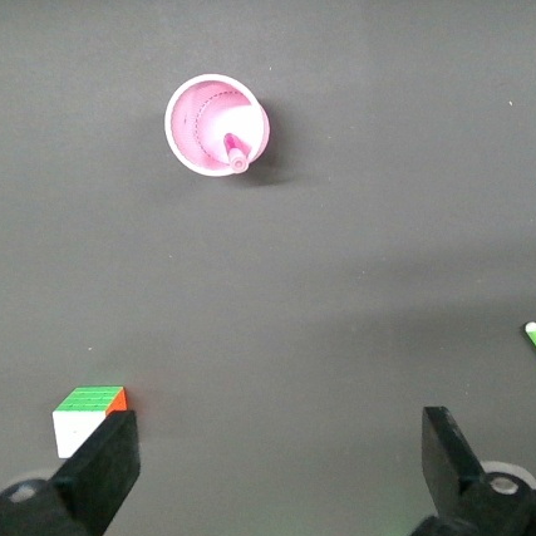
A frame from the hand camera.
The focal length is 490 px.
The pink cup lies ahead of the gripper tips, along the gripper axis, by 15.1 inches.
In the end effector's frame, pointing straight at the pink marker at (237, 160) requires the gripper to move up.
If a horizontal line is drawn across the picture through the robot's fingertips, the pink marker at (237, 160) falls above it.
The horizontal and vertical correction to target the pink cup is 3.8 inches left and 6.9 inches up.
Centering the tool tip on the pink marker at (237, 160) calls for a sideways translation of 2.4 inches left.
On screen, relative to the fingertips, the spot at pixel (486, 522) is lower.
